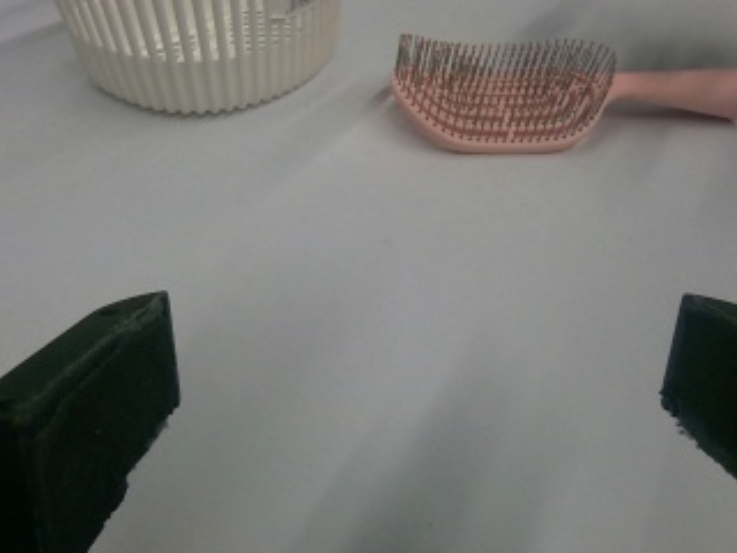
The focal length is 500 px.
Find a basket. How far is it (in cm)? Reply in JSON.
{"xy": [187, 56], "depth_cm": 22.7}
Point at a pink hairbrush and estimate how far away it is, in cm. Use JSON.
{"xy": [496, 97], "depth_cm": 27.7}
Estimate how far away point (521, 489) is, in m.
0.156
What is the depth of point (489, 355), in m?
0.186
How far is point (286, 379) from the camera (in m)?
0.172
